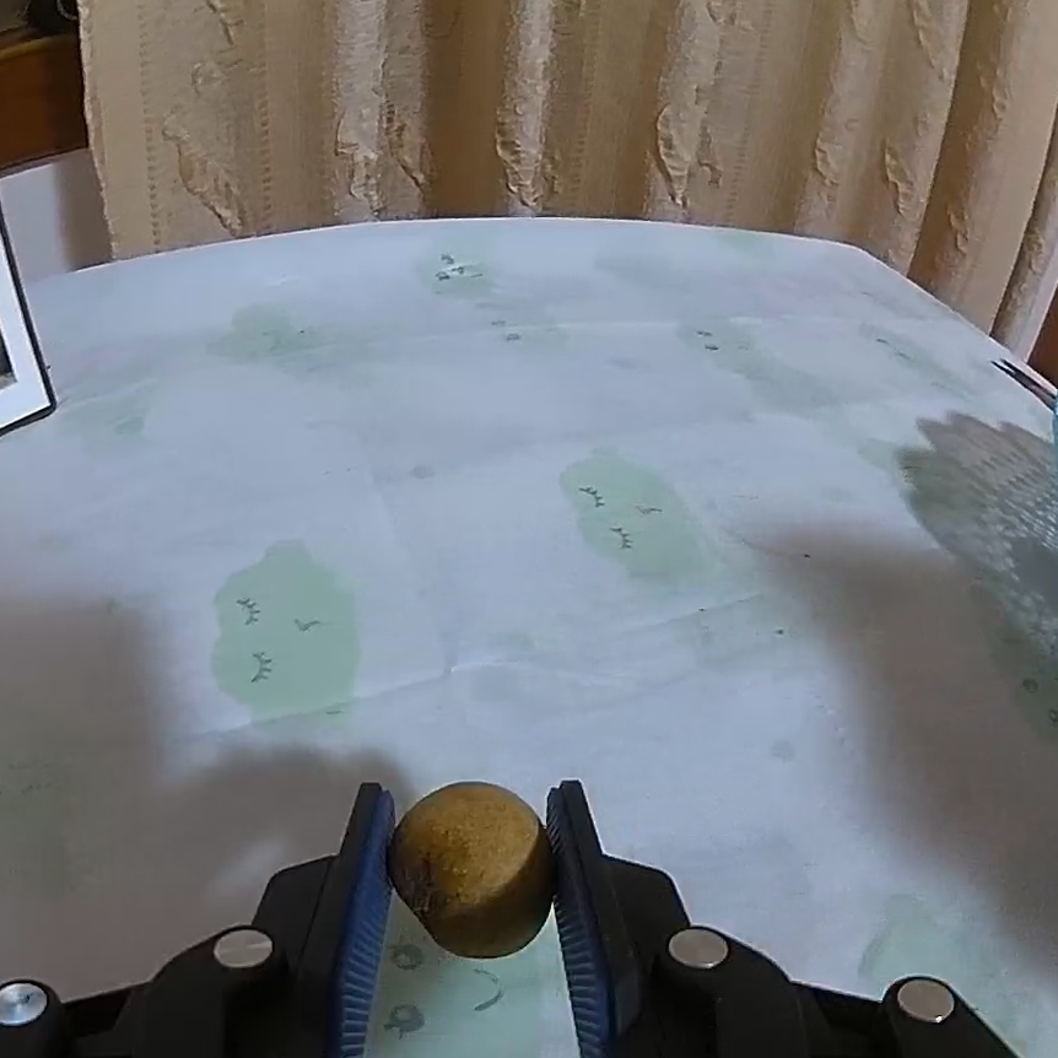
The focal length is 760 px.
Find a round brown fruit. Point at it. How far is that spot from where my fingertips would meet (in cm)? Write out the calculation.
Where the fingertips would meet: at (468, 809), depth ≈ 13.1 cm
Round brown fruit: at (473, 868), depth ≈ 10.3 cm
Forward = object depth - fingertip depth = 10.3 - 13.1 = -2.8 cm
Right of the fingertips ≈ 0.1 cm
Down from the fingertips ≈ 0.2 cm
Distance = √(forward² + right² + down²) = √((-2.8)² + 0.1² + 0.2²) = 2.8 cm
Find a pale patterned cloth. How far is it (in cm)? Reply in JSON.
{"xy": [479, 491], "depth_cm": 25.8}
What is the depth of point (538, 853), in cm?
10.7
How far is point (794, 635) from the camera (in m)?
0.220
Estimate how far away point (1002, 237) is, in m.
0.718
